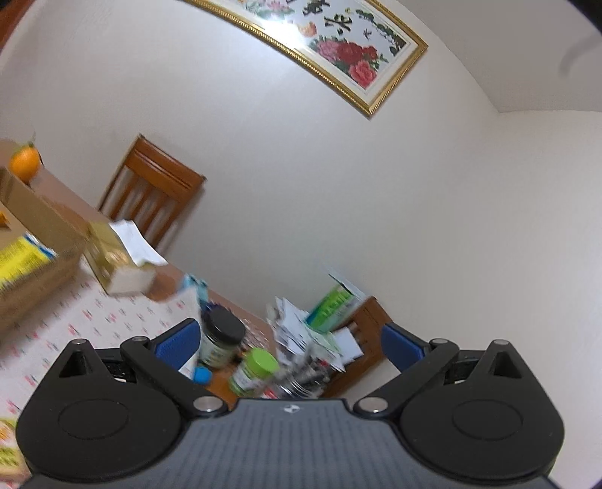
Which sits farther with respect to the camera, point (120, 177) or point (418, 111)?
point (418, 111)

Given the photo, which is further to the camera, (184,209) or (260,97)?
(184,209)

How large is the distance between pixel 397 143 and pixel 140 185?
124.3 centimetres

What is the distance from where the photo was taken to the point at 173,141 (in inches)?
43.72

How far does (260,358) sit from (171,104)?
117.8 cm

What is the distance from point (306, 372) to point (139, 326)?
0.264 metres

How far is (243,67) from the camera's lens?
1048mm

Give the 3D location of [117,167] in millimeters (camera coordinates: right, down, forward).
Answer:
(-829, -429, 1094)

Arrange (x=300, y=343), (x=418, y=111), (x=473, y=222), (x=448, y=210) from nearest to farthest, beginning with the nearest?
1. (x=300, y=343)
2. (x=473, y=222)
3. (x=418, y=111)
4. (x=448, y=210)

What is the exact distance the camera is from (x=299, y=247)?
1.344 m

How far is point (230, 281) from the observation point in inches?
53.26

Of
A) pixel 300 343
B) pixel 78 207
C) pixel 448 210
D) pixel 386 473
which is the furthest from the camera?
pixel 448 210

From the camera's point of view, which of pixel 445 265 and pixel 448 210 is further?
pixel 448 210

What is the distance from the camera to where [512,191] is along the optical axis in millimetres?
977

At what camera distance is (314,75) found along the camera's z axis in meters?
1.103

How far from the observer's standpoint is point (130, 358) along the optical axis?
73mm

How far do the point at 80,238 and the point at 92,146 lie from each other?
3.565 feet

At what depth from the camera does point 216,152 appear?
1.159 m

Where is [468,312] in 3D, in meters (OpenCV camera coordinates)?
(0.677, 0.208, 0.909)

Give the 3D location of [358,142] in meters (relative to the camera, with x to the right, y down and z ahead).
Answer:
(0.317, -0.552, 1.228)

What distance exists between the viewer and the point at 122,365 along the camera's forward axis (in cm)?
7.8

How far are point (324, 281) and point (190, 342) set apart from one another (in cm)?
131.4

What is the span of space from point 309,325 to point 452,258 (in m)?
0.709
